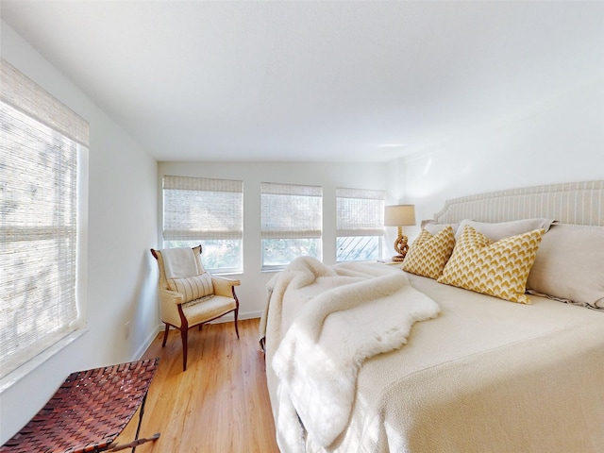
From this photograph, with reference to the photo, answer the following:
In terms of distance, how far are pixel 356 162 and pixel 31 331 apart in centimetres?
368

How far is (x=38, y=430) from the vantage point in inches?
40.3

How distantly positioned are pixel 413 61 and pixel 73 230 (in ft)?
7.42

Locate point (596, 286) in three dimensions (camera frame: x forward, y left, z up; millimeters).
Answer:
(1284, -1624, -330)

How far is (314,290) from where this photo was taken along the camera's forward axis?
1540 mm

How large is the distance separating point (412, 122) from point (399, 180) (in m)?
1.41

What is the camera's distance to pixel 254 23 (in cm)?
105

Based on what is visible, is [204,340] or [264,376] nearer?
[264,376]

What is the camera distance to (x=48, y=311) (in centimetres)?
123

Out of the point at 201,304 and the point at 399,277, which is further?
the point at 201,304

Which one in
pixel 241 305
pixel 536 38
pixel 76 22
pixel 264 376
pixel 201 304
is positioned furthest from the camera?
pixel 241 305

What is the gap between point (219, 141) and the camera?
2.38 meters

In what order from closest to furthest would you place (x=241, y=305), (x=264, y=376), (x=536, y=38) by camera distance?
(x=536, y=38), (x=264, y=376), (x=241, y=305)

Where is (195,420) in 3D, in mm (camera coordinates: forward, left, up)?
(1553, 707, -1291)

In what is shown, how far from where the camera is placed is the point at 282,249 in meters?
3.47

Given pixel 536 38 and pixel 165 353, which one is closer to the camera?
pixel 536 38

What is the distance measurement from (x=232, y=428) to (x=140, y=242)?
6.18 feet

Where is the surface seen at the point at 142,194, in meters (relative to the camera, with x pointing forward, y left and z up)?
(2.45, 1.68, 0.33)

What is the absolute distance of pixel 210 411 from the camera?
1634 mm

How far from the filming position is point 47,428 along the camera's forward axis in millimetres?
1036

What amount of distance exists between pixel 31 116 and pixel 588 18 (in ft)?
8.82

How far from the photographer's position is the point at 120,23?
99 cm

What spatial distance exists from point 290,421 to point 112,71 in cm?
208
